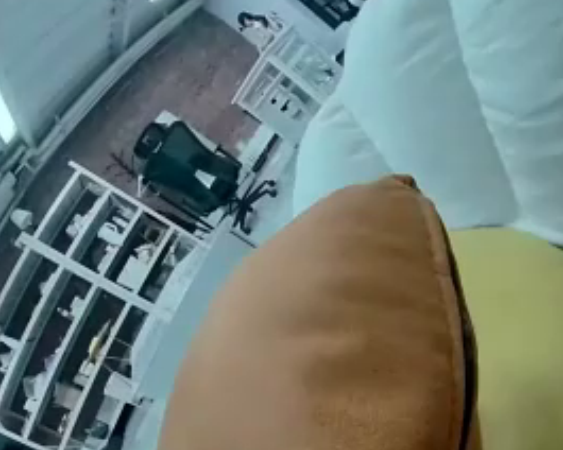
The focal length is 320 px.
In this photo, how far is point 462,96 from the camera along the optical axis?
1.028 feet

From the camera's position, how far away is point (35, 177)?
3.520 m

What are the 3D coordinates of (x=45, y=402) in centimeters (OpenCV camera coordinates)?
(-257.7, 171.5, 267.4)

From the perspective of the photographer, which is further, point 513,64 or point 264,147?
point 264,147

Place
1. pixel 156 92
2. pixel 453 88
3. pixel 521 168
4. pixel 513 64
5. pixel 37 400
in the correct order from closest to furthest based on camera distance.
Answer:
pixel 513 64 < pixel 521 168 < pixel 453 88 < pixel 37 400 < pixel 156 92

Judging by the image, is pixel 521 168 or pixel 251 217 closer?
pixel 521 168

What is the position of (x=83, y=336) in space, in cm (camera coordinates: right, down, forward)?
(-218.2, 110.6, 308.5)

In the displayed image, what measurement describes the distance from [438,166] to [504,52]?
16.4 cm

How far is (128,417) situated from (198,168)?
107.80 inches

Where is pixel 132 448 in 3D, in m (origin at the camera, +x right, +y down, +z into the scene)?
(-1.544, 2.114, 2.529)

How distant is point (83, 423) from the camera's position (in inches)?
108.55

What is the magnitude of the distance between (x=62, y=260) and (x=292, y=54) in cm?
294.1

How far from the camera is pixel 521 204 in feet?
1.014

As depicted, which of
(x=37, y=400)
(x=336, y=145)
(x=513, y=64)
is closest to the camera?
(x=513, y=64)

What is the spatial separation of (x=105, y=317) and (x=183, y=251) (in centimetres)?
114.6

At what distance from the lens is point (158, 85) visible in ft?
14.491

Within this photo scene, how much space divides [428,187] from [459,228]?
0.222 ft

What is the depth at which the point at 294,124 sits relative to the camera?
4.214 meters

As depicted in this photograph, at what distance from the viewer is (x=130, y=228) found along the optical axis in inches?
138.01

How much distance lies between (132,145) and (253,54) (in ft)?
8.116

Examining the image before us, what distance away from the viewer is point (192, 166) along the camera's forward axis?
2520 mm

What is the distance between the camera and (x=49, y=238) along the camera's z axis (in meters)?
3.260

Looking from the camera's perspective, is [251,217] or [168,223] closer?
[251,217]
